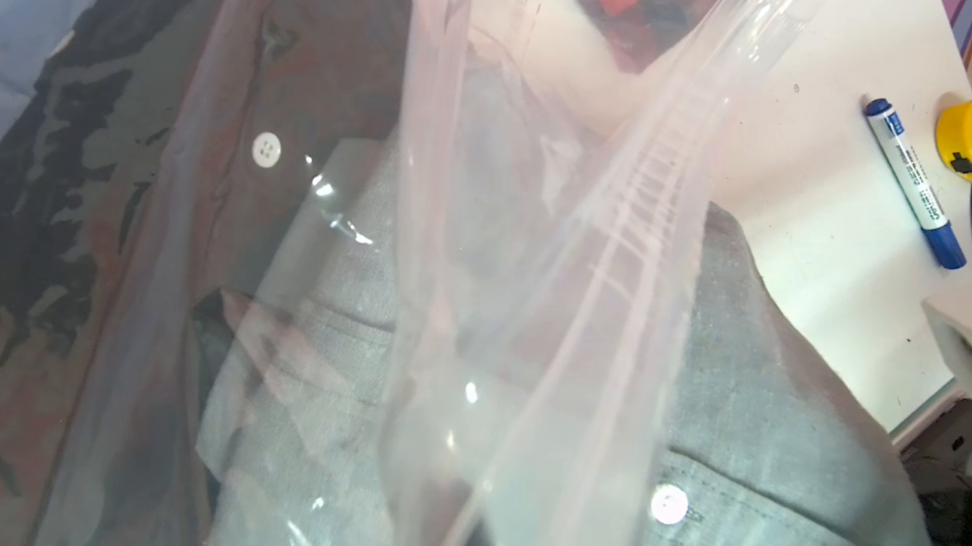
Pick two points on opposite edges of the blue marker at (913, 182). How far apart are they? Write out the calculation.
Real size ≈ 14.8 cm
Edge pixels: (873, 100), (955, 268)
Size in pixels = √((955 - 873)² + (268 - 100)²) = 187 px
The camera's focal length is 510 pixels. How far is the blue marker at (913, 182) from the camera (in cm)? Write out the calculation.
Distance = focal length × real size / size in pixels = 510 × 14.8 / 187 = 40.4 cm
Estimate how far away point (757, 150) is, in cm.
36.5
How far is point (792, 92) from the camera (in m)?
0.38
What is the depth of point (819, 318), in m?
0.37
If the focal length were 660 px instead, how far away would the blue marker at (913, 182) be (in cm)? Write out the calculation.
Distance = focal length × real size / size in pixels = 660 × 14.8 / 187 = 52.2 cm
